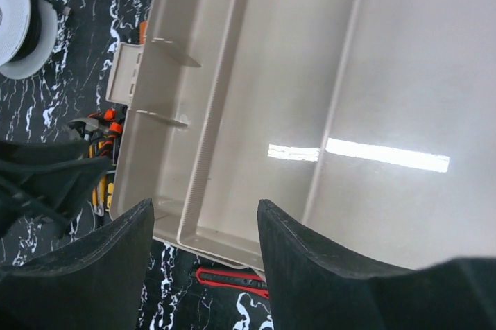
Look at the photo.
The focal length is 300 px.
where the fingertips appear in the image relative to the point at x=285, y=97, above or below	Below.
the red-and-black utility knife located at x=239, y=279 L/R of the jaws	Right.
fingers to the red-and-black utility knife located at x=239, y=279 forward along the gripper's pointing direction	0.08 m.
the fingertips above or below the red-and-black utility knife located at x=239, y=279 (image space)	Above.
